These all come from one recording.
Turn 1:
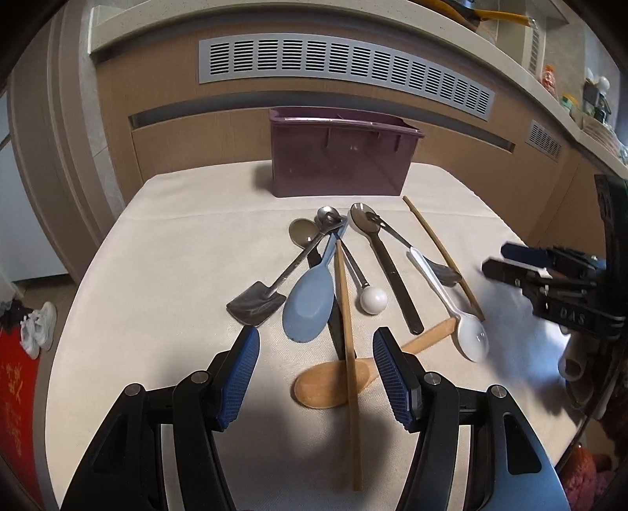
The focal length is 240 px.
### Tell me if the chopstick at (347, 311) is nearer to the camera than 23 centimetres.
yes

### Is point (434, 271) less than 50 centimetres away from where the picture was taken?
yes

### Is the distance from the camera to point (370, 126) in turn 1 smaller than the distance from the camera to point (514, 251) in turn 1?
no

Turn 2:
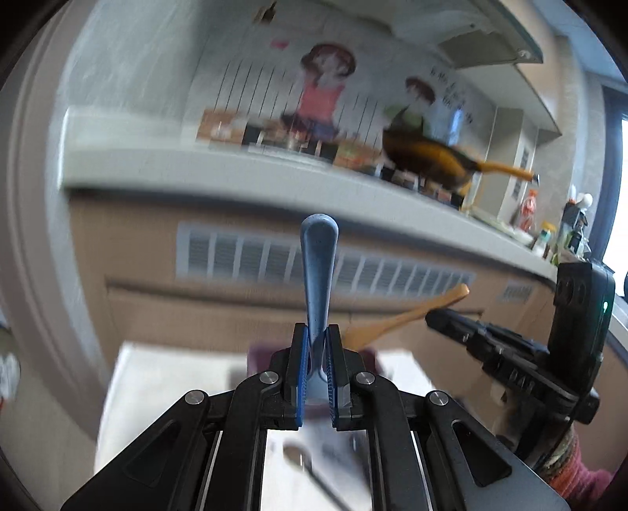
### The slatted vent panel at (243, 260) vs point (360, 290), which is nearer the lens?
the slatted vent panel at (243, 260)

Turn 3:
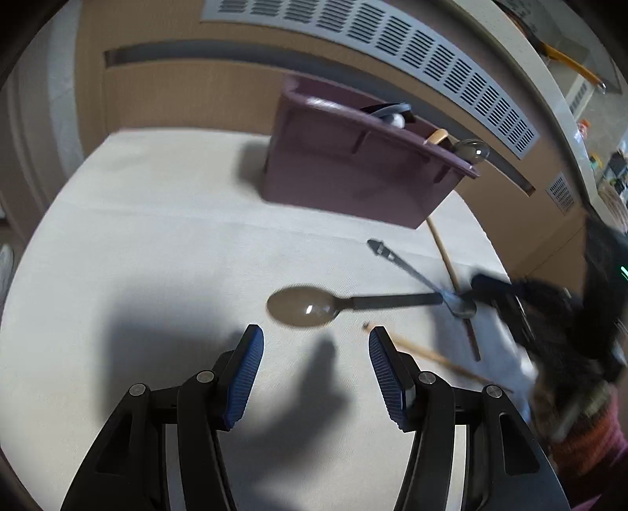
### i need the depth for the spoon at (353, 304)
17.7 centimetres

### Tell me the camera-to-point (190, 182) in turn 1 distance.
31.1 centimetres

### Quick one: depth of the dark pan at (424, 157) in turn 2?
51.6 centimetres

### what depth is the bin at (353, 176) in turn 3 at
18.9 centimetres

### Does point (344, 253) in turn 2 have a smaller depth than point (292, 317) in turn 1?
no

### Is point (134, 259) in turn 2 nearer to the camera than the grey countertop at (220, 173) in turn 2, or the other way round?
the grey countertop at (220, 173) in turn 2

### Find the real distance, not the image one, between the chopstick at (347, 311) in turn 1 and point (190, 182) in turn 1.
29.6 centimetres

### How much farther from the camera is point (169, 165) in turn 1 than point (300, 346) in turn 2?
24.6 centimetres

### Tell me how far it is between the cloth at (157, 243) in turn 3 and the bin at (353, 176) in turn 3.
16.3 centimetres

